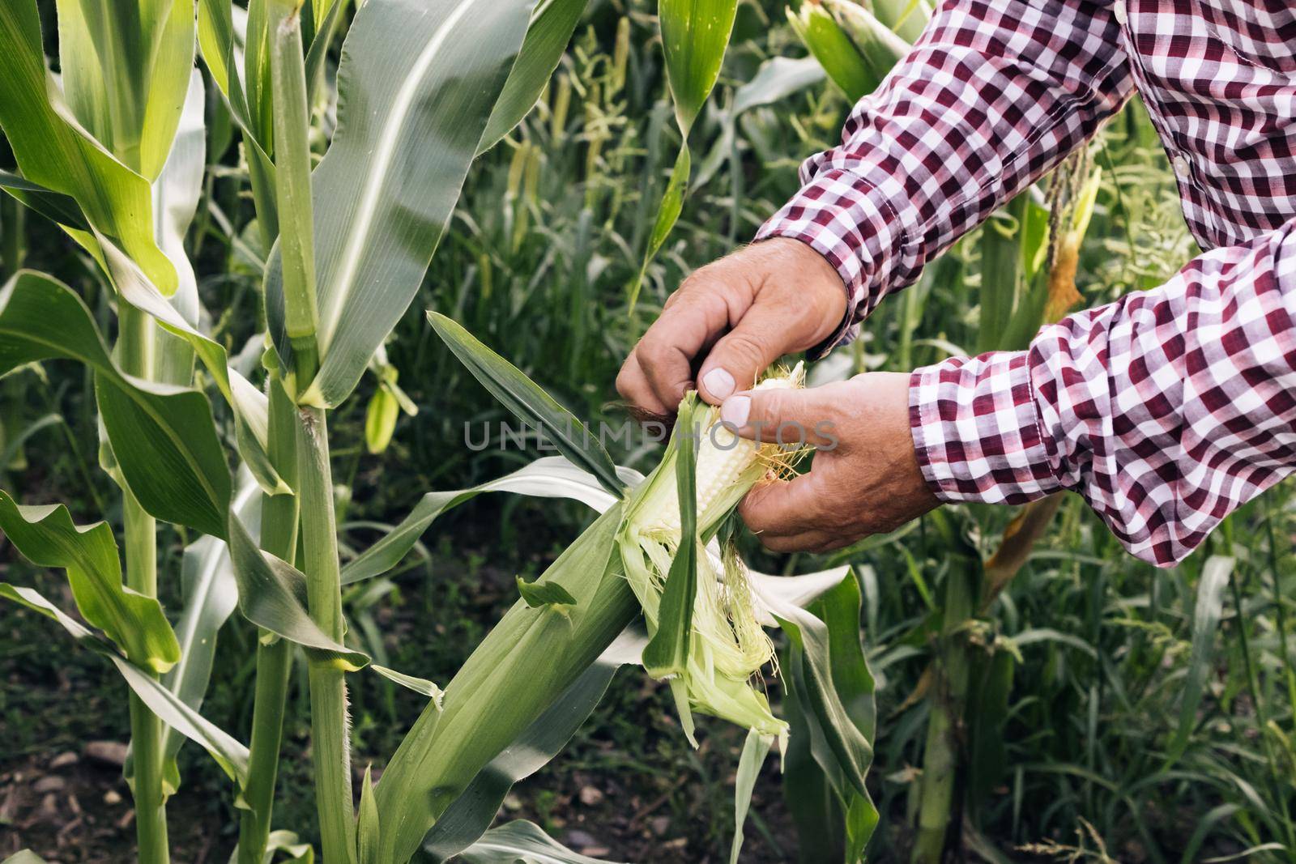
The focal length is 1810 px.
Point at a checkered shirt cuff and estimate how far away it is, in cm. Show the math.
Position in the image: (980, 430)
Edges: (940, 363), (1024, 501)
Size in pixels = sqrt((1024 - 940)^2 + (501 - 363)^2) = 162 px
True size: about 8.5 cm
Depth = focal length * true size / size in pixels = 1810 * 8.5 / 162 = 95.0 cm
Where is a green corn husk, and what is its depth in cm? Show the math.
Position in the image: (718, 578)
Edges: (695, 744), (697, 412)
Size in pixels = sqrt((697 - 695)^2 + (744 - 412)^2) = 332 px
True size: about 17.1 cm
Depth = focal length * true size / size in pixels = 1810 * 17.1 / 332 = 93.2 cm
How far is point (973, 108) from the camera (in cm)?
111.5
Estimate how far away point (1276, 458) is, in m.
0.911
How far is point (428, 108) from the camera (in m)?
0.937
